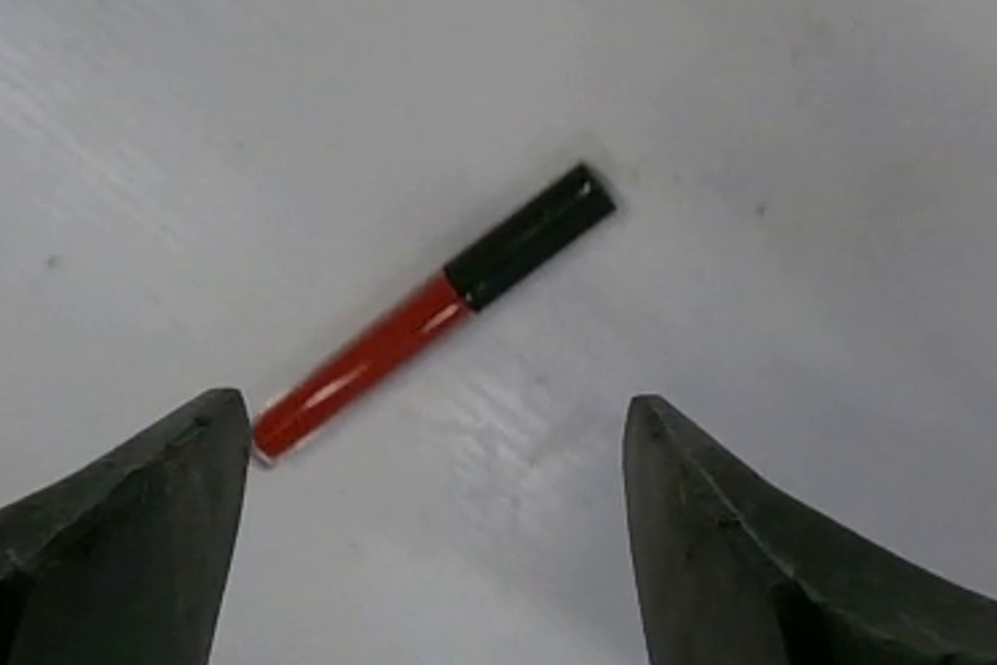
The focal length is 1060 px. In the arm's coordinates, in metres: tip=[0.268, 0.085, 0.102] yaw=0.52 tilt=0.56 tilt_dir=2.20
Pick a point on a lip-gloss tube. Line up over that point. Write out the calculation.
Lip-gloss tube: at (574, 202)
Going straight down, the gripper lands at: (474, 251)
Gap right in the picture ≈ 0.021 m
Gap up in the picture ≈ 0.012 m
Picture right, in the arm's axes = (cos(yaw), sin(yaw)) = (cos(0.52), sin(0.52)) = (0.868, 0.497)
Picture up, in the arm's axes = (-sin(yaw), cos(yaw)) = (-0.497, 0.868)
Move = gap right × picture right + gap up × picture up = 0.021 × (0.868, 0.497) + 0.012 × (-0.497, 0.868) = (0.012, 0.021) m
New position = tip + move = (0.268, 0.085) + (0.012, 0.021) = (0.280, 0.106) m
Length of the move = √(0.012² + 0.021²) = 0.024 m
Already lined up (within 0.02 m)? 0.024 ≥ 0.02, so no
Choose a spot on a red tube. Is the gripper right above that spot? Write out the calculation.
Red tube: at (432, 309)
Going straight down, the gripper lands at: (474, 251)
Gap right in the picture ≈ -0.010 m
Gap up in the picture ≈ -0.013 m
Picture right, in the arm's axes = (cos(yaw), sin(yaw)) = (cos(0.52), sin(0.52)) = (0.868, 0.497)
Picture up, in the arm's axes = (-sin(yaw), cos(yaw)) = (-0.497, 0.868)
Move = gap right × picture right + gap up × picture up = -0.010 × (0.868, 0.497) + (-0.013) × (-0.497, 0.868) = (-0.002, -0.016) m
New position = tip + move = (0.268, 0.085) + (-0.002, -0.016) = (0.266, 0.069) m
Length of the move = √((-0.002)² + (-0.016)²) = 0.016 m
Lined up (within 0.02 m)? 0.016 < 0.02, so yes
